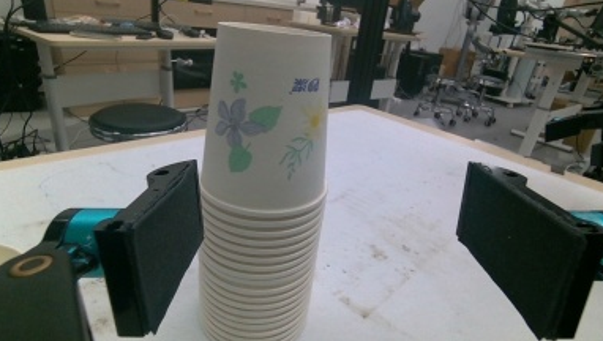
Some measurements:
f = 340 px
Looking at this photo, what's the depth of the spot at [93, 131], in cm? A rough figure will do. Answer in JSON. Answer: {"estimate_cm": 110}
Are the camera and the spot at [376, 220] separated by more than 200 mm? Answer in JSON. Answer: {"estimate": true}
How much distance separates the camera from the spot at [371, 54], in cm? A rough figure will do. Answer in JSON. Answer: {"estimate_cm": 149}
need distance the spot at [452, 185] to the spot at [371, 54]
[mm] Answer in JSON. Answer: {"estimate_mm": 1158}
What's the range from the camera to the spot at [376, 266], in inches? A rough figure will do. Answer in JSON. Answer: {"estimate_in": 12}
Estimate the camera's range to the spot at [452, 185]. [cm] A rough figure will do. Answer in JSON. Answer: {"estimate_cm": 46}
